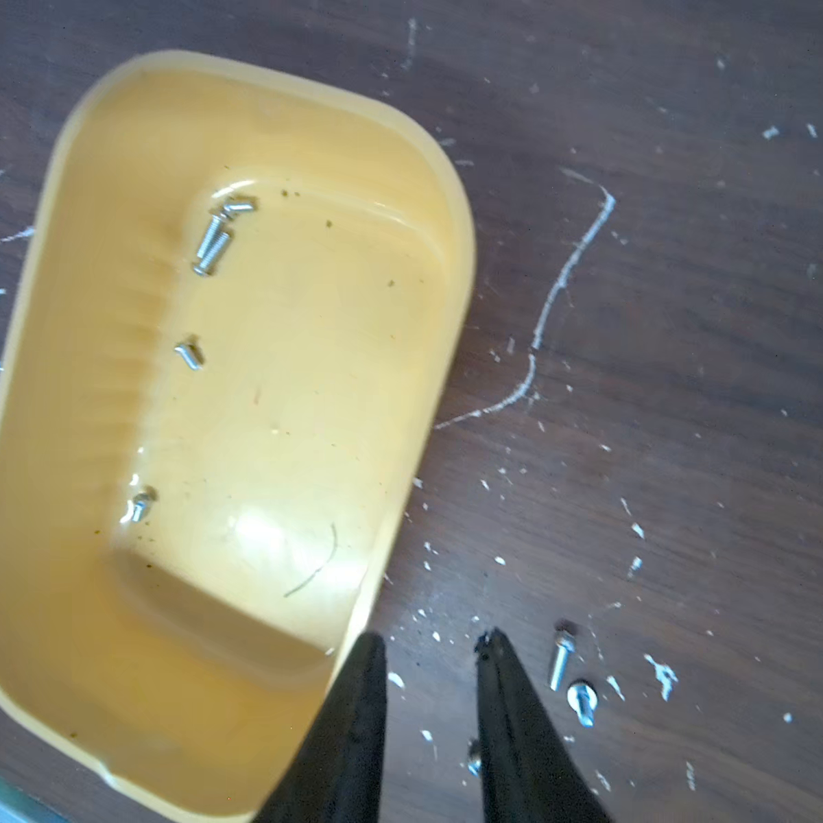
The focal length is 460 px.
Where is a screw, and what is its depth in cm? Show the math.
Position in the image: (562, 636)
Edge pixels: (557, 690), (567, 630)
Span in the image = sqrt((567 - 557)^2 + (690 - 630)^2) = 61 px
Real span: about 2.6 cm
Depth = focal length * real span / span in the image = 460 * 2.6 / 61 = 19.6 cm
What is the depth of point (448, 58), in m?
0.21
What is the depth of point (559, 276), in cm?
20.2
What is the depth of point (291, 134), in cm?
19.1
